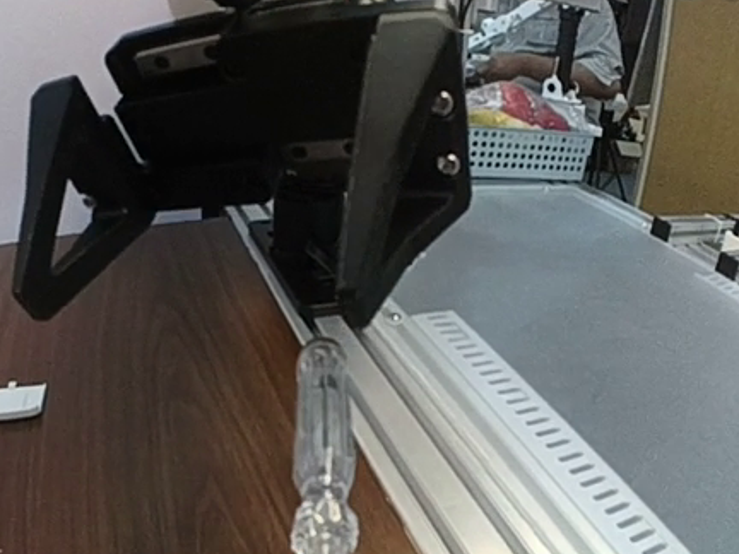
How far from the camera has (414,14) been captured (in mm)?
139

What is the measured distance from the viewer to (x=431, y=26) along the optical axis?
136 millimetres

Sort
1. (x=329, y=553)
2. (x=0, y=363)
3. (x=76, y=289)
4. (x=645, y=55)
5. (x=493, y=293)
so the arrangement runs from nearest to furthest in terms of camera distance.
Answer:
1. (x=329, y=553)
2. (x=76, y=289)
3. (x=0, y=363)
4. (x=493, y=293)
5. (x=645, y=55)

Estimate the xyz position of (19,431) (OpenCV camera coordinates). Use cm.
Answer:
(-20.4, 8.8, 28.4)

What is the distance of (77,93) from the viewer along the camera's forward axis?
0.17 metres

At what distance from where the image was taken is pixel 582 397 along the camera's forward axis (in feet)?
1.18

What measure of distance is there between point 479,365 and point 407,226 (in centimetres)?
25.0

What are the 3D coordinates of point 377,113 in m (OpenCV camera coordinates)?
(0.002, -0.038, 0.132)

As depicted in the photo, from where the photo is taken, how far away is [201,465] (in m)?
0.28

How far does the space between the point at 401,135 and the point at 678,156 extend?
2897 millimetres

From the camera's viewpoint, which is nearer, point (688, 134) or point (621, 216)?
point (621, 216)

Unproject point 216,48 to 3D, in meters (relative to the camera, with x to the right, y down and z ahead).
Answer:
(-0.048, -0.075, 0.174)

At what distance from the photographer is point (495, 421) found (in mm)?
334

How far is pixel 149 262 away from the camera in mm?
508

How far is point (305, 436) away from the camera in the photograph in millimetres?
122

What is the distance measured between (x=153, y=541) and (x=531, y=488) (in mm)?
193

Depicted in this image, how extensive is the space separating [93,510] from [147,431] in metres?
0.07

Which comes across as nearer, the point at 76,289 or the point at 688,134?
the point at 76,289

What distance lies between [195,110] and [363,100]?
80 mm

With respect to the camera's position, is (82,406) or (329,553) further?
(82,406)

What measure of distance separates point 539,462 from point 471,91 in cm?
60.2

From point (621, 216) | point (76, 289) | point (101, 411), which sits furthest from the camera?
point (621, 216)

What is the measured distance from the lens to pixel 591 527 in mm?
258
